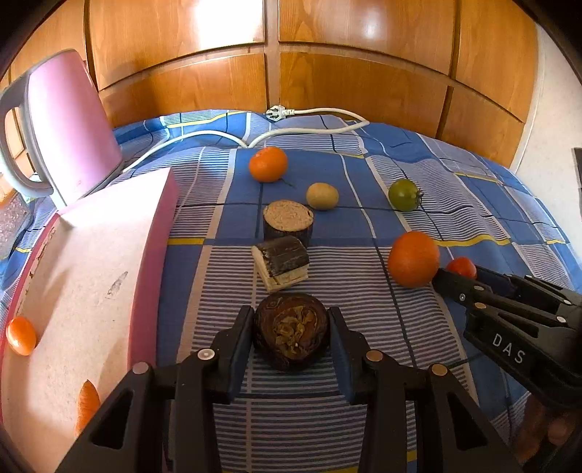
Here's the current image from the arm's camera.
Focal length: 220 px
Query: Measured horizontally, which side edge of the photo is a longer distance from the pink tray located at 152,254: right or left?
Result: right
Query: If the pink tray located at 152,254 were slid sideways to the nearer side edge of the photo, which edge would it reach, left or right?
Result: left
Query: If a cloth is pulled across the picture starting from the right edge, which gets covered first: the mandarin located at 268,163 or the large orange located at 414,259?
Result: the large orange
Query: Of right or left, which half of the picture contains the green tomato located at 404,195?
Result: right
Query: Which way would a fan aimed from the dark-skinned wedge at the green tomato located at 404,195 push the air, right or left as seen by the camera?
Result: right
